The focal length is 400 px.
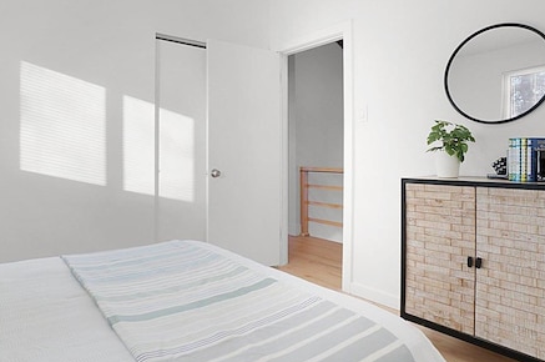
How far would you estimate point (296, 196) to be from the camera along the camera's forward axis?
540 centimetres

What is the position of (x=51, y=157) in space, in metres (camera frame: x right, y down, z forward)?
(-1.67, -0.17, 2.91)

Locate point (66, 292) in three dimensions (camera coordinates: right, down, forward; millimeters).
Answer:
(-648, 350, 1231)

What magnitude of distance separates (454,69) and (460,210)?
2.89 ft

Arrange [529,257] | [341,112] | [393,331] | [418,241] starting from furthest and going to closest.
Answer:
[341,112] > [418,241] > [529,257] > [393,331]

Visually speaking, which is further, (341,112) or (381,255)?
(341,112)

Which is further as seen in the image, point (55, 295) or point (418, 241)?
point (418, 241)

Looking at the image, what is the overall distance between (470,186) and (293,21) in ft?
7.24

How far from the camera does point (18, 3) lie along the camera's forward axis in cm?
275

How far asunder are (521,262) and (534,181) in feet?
1.18

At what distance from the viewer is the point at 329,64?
17.7 feet

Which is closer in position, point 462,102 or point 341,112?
point 462,102

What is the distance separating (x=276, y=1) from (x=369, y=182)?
6.40 ft

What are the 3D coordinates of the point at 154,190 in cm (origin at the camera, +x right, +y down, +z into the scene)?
(-100, 8, 332)

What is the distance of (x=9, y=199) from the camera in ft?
9.11

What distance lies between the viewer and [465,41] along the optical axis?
7.69 feet

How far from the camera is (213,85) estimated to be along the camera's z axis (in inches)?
131

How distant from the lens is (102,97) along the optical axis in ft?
10.1

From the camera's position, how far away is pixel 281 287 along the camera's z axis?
1281mm

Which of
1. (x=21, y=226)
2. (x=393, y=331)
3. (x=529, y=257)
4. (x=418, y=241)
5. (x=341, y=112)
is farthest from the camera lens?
(x=341, y=112)

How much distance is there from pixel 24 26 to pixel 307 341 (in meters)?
3.04

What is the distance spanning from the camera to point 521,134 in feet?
7.11

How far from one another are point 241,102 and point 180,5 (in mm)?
985
